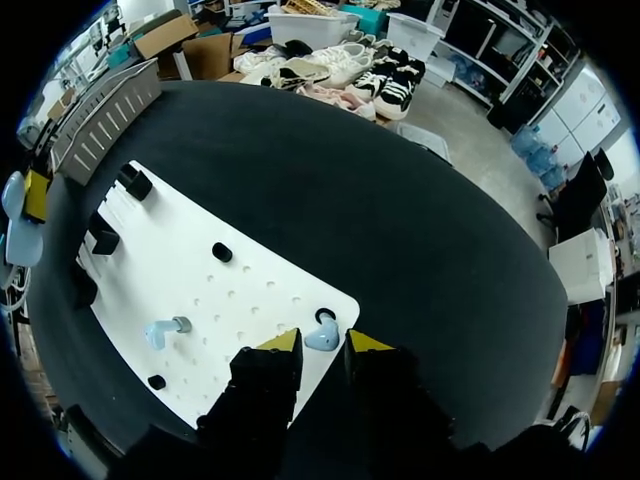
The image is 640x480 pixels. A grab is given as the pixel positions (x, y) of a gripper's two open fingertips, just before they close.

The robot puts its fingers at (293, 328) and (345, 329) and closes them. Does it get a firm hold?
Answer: Yes

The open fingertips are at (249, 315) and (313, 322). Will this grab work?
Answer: No

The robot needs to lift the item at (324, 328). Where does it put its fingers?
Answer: [[287, 322], [352, 325]]

